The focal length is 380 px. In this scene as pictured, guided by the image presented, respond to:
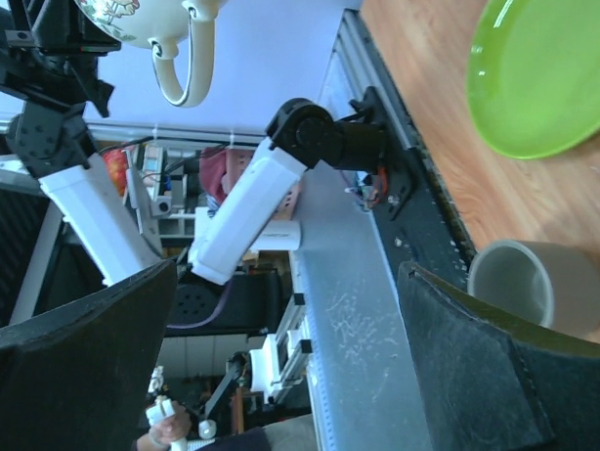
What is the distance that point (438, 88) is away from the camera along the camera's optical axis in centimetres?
39.3

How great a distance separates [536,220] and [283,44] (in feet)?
1.87

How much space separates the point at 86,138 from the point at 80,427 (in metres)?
0.42

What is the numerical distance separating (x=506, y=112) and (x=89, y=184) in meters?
0.42

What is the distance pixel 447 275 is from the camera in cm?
36.9

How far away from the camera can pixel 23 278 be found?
12.791ft

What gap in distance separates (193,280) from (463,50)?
393 mm

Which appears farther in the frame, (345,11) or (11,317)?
(11,317)

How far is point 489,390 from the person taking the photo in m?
0.08

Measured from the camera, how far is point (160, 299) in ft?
0.44

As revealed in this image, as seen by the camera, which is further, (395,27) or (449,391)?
(395,27)

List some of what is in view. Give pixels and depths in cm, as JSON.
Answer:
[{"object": "green plate", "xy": [544, 73], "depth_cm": 26.1}]

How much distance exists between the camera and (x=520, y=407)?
2.65 inches

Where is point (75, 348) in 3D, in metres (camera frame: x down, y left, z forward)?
(0.027, 0.050, 0.084)

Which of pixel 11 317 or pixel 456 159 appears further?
pixel 11 317

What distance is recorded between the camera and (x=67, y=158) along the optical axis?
0.41m

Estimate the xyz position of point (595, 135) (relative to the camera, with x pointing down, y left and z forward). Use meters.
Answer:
(-0.056, -0.184, 0.232)

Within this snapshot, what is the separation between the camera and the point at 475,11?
33.9 centimetres
